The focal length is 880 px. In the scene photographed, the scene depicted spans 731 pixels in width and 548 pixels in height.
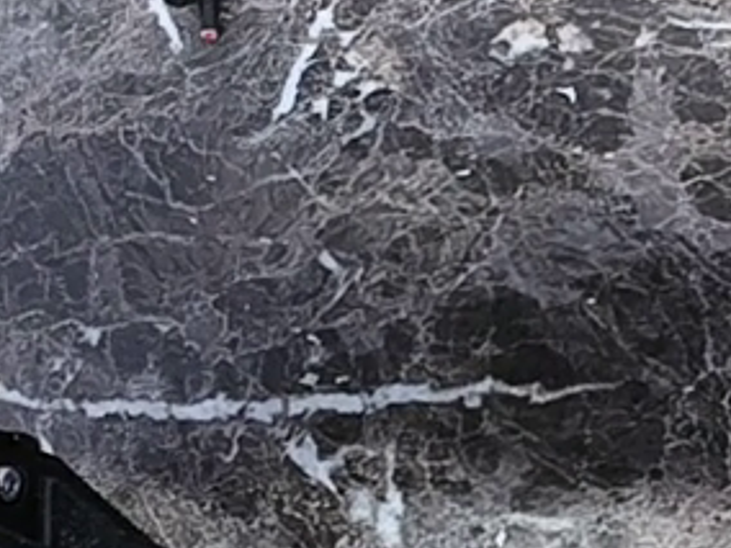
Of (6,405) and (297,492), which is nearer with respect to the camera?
(297,492)

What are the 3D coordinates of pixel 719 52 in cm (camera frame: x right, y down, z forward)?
(9.0, -5.8, 21.0)

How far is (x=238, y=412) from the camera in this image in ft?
0.841

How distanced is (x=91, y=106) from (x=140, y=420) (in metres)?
0.119

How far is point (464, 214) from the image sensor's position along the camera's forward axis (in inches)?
9.23

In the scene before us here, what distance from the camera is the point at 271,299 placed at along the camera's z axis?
258 millimetres

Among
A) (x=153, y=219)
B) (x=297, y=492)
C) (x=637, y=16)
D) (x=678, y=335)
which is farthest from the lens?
(x=153, y=219)

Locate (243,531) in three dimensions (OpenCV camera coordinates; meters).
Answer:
(-0.036, 0.074, 0.248)

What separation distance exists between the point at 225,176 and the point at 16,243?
0.100m

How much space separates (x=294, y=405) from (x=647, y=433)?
0.099 meters

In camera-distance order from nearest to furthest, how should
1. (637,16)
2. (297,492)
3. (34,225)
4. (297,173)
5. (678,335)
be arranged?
(678,335)
(637,16)
(297,492)
(297,173)
(34,225)

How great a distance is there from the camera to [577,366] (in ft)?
0.696

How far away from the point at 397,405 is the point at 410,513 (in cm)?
2.9

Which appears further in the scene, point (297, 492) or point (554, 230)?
point (297, 492)

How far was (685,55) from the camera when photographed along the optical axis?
21.4 cm

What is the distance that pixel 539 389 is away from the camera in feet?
0.707

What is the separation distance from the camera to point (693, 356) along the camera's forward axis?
0.199 metres

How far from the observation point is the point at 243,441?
0.253 m

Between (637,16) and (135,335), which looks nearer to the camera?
(637,16)

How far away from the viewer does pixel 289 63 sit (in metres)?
0.273

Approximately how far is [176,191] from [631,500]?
0.562 feet

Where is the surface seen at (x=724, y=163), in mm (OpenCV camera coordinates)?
(88, -28, 204)

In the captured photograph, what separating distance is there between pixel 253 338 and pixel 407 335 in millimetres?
50
